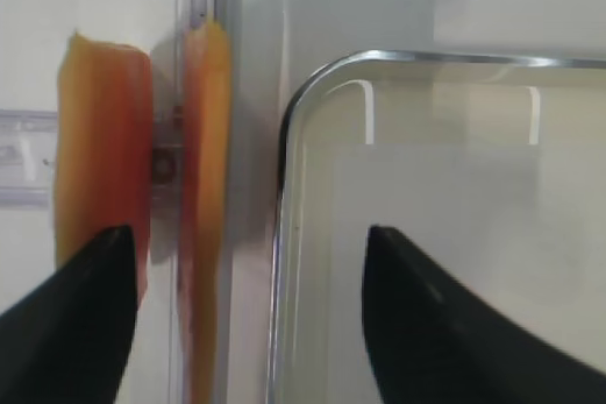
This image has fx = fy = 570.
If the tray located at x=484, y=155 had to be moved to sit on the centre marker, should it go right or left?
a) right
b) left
b) left
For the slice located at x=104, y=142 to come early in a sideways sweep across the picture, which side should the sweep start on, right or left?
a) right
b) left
b) left
